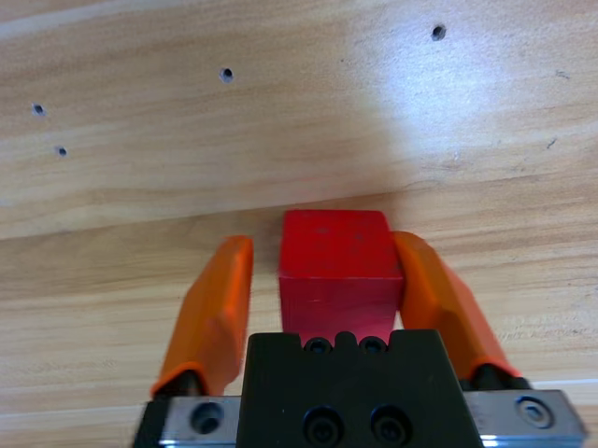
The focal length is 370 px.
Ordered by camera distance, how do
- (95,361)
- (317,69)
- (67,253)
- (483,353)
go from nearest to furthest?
(483,353) < (317,69) < (67,253) < (95,361)

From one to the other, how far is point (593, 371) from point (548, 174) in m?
0.143

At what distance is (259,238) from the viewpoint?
0.518 ft

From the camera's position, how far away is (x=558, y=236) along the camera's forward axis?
15.3 cm

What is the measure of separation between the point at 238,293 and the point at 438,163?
8.6 cm

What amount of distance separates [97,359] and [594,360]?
0.281 metres

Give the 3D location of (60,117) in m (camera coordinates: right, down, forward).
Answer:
(-0.085, -0.039, 0.130)

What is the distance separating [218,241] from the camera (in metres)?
0.160

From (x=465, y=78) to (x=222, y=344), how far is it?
4.36 inches

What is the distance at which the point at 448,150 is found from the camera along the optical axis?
13.2 centimetres

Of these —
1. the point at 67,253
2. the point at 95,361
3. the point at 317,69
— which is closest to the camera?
the point at 317,69

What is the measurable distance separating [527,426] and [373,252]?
6.6cm

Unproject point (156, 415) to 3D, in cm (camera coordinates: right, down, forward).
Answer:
(-2.9, 3.8, 7.4)

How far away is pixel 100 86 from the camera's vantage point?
123 mm

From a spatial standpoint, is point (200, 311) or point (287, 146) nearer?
point (200, 311)

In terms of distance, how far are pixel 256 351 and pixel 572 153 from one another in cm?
13.2

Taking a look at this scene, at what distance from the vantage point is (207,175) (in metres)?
0.141

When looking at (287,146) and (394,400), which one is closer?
(394,400)

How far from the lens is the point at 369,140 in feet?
0.430

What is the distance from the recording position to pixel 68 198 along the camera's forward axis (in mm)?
149

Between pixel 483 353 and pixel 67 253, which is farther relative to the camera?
pixel 67 253

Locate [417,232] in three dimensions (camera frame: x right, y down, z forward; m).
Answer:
(0.050, 0.003, 0.153)

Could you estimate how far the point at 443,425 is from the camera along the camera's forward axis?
0.062 metres
